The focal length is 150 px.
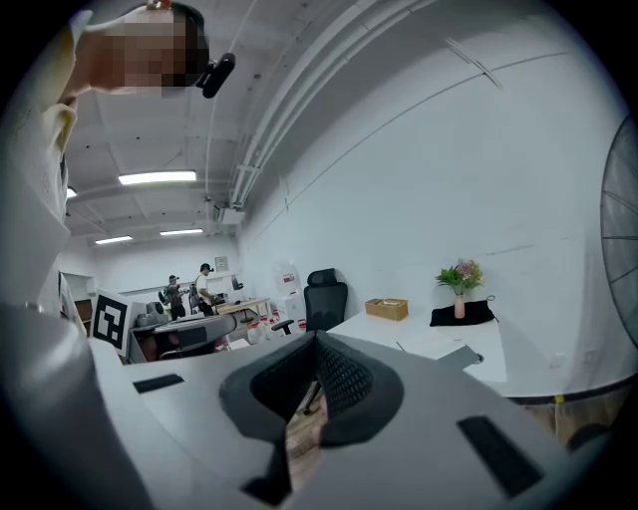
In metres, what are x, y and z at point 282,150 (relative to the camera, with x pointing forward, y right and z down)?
(2.102, -0.579, -1.735)

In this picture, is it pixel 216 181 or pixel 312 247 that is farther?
pixel 216 181

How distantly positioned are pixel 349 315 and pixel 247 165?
2.272 metres

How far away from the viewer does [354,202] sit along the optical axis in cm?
122.5

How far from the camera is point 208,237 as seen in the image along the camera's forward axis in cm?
453.5

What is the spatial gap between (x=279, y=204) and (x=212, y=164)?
1827 millimetres

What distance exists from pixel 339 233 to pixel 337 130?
1055 mm

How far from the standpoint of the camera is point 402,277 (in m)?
0.972

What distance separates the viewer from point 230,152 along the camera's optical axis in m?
2.263

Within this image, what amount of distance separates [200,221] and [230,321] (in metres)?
5.265

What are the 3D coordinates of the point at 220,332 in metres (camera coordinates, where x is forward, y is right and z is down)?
(0.156, -0.121, 0.092)

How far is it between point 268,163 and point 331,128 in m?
1.749

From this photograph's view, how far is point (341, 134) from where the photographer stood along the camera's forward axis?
1211 mm

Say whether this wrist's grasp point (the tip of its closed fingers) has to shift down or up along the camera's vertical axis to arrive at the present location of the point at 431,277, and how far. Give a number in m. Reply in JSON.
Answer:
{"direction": "down", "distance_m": 0.069}

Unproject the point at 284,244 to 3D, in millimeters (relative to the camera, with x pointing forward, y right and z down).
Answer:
(2283, -522, -207)

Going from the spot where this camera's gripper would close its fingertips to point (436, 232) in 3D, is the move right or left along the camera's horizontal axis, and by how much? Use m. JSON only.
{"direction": "right", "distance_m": 0.718}

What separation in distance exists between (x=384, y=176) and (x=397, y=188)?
145 mm

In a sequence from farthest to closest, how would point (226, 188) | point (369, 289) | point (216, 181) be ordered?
point (226, 188), point (216, 181), point (369, 289)

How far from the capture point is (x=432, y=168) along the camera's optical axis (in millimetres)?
718

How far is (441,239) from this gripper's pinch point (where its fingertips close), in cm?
99.3

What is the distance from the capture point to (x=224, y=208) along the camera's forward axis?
3.062 m

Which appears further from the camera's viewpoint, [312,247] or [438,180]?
[312,247]

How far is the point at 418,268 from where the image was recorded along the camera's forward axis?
87.8 cm

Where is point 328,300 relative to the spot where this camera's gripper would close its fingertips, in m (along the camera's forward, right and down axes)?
(1.304, 0.103, 0.354)

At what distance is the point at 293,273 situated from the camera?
81.18 inches

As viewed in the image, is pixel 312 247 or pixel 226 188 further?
pixel 226 188

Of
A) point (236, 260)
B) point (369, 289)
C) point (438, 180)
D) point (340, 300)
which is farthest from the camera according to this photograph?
point (236, 260)
